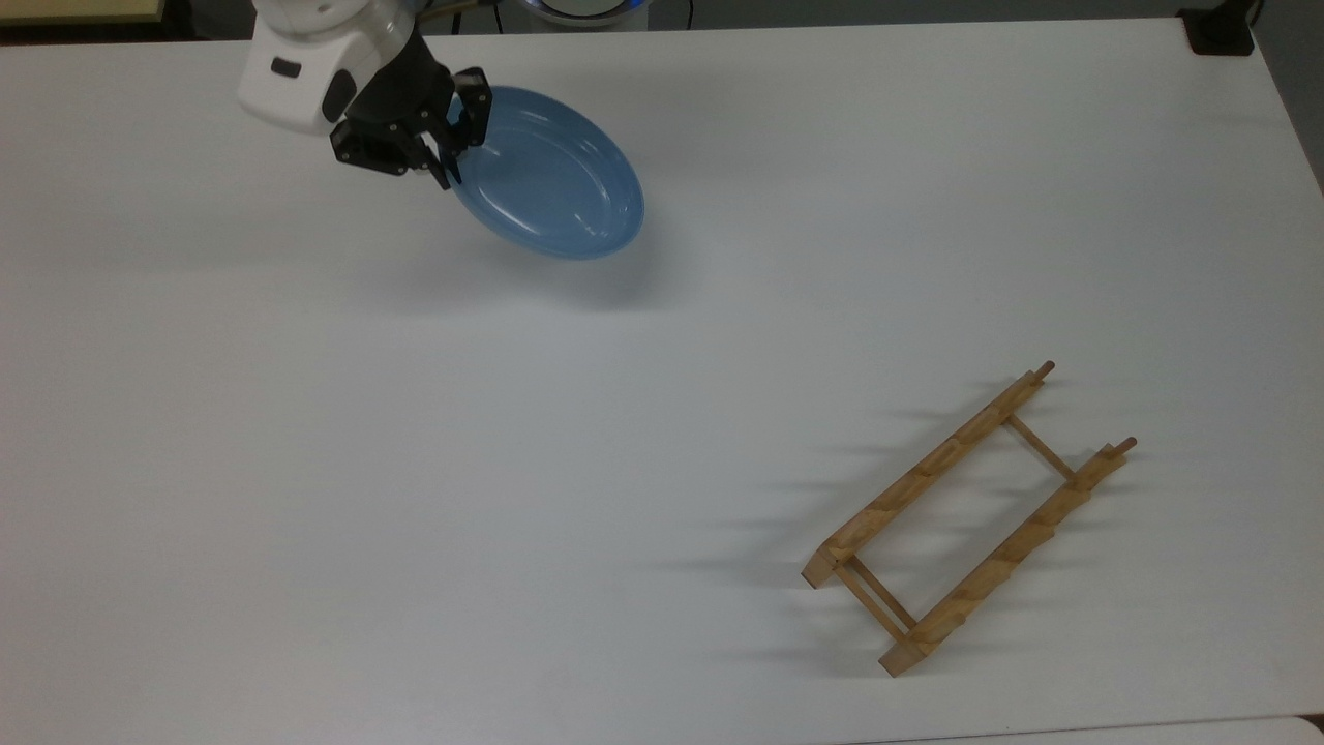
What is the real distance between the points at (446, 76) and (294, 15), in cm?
15.3
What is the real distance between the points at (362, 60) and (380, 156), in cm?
14.2
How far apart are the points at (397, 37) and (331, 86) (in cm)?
5.8
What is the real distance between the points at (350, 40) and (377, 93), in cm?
6.3
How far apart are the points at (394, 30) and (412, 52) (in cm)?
3.5
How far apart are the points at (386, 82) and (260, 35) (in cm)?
8.1
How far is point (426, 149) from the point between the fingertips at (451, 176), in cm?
4.1
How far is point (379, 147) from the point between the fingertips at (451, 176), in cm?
7.8
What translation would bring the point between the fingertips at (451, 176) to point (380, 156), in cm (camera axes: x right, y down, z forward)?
-4.0, -0.1, -6.9
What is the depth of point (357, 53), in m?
0.577
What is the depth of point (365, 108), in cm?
64.2
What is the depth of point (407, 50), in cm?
62.1
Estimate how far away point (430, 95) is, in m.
0.685
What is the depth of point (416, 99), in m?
0.652
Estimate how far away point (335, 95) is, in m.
0.579
